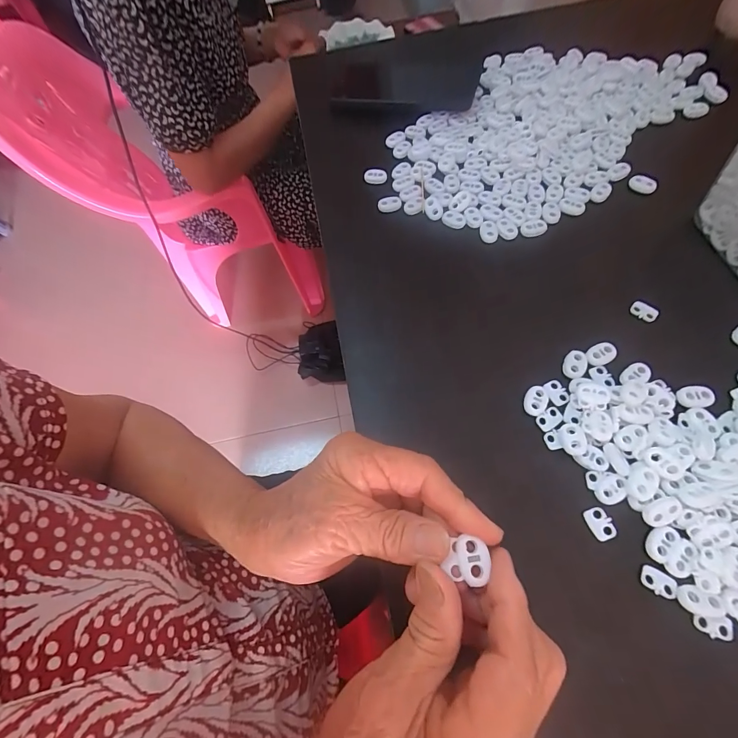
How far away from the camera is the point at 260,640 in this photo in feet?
0.849

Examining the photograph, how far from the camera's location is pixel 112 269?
1.780 metres

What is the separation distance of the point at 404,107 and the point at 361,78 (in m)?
0.121

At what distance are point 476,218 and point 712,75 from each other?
0.330 metres

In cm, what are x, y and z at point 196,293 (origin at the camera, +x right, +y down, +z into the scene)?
(-52.3, -22.8, 113.6)

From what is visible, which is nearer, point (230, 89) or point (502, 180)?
point (502, 180)

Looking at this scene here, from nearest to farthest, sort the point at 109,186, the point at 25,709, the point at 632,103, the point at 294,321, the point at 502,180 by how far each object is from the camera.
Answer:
the point at 25,709 < the point at 502,180 < the point at 632,103 < the point at 109,186 < the point at 294,321

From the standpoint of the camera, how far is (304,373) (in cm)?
107.8

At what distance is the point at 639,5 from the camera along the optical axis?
48.1cm

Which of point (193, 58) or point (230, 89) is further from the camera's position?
point (230, 89)

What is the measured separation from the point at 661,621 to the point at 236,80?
998 mm

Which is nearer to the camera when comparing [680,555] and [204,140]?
[680,555]

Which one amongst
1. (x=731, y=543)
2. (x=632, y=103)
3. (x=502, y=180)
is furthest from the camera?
(x=632, y=103)

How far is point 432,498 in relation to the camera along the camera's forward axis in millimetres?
182

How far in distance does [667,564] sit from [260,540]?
0.770 ft

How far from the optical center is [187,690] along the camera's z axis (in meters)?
0.200

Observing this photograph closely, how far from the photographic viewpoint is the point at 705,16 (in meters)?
0.485

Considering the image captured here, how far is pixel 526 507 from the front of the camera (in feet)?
0.803

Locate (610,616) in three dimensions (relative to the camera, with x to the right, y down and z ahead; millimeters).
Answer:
(139, 142, 215)

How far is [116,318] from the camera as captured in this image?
76.21 inches

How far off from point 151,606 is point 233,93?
34.80 inches

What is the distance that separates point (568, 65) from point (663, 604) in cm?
51.9

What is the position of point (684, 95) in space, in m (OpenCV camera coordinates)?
(0.330, -0.287, 0.393)
